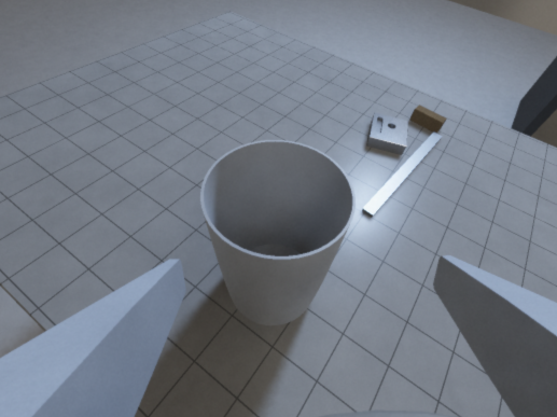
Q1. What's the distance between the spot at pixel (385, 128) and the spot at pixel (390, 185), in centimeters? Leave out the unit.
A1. 12

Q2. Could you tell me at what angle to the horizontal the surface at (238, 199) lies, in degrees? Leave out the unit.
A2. 89

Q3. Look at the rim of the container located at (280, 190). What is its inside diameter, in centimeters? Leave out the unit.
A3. 10

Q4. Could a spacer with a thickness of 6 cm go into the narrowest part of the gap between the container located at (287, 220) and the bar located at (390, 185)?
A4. yep

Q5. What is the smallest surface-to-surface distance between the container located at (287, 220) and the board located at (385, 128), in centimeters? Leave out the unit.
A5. 24

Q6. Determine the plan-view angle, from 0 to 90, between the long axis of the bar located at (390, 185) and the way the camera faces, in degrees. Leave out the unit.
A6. 39

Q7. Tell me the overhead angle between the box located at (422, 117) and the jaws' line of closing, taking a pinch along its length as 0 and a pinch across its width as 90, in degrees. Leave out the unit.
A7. 42

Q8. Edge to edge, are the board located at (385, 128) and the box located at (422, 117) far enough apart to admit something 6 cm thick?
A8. nope

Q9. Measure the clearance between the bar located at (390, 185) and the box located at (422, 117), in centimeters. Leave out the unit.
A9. 1

